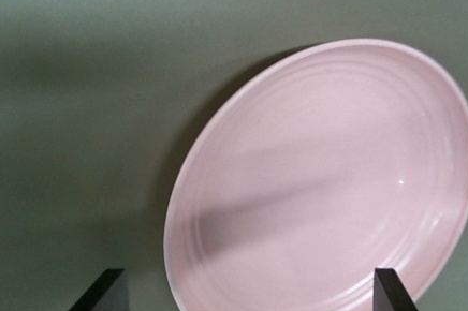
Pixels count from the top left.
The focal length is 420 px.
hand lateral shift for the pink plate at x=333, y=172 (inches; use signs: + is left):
-1.7
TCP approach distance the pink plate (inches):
3.4
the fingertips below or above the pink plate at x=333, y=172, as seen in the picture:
below
